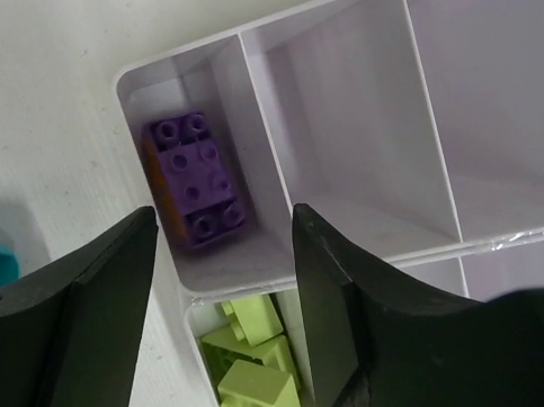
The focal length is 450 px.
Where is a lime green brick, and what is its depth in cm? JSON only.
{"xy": [258, 396], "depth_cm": 19.9}
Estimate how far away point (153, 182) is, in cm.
20.6
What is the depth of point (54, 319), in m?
0.068
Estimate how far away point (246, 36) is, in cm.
16.6
